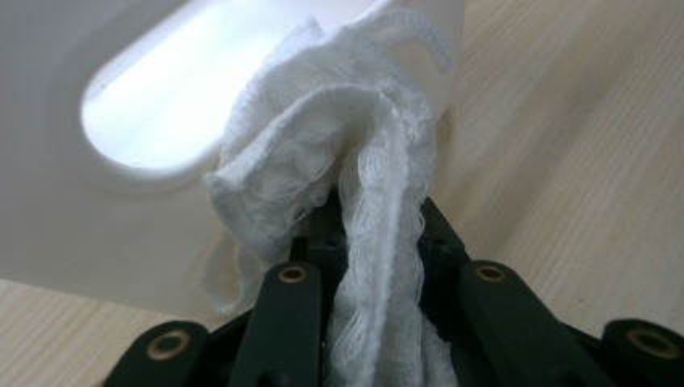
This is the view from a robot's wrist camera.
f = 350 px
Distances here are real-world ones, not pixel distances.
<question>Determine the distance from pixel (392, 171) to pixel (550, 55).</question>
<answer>6.0 inches</answer>
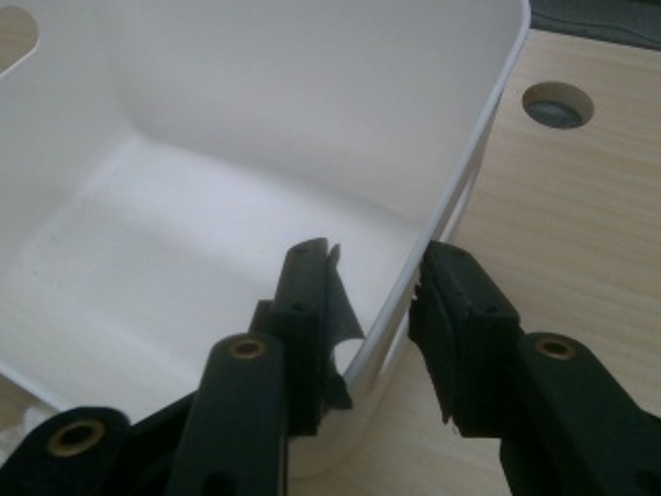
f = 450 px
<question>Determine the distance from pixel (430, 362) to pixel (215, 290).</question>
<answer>7.3 inches</answer>
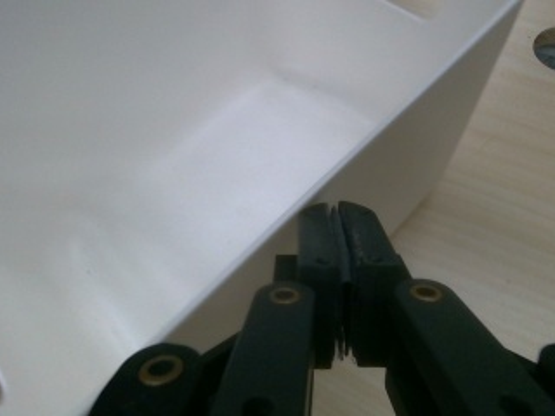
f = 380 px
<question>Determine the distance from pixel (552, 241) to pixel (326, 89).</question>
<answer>7.2 inches</answer>
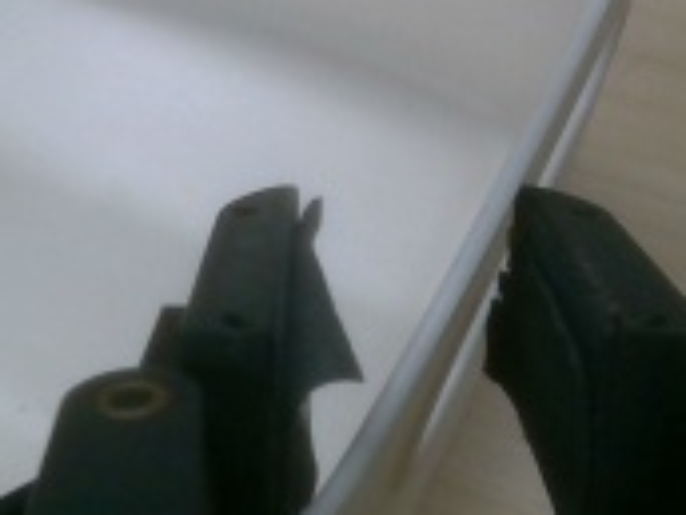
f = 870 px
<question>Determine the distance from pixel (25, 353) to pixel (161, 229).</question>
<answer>2.0 inches</answer>
